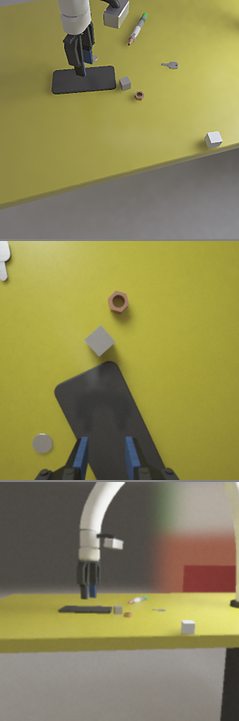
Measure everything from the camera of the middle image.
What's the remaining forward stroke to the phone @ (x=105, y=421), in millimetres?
28

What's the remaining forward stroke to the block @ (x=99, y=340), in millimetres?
13

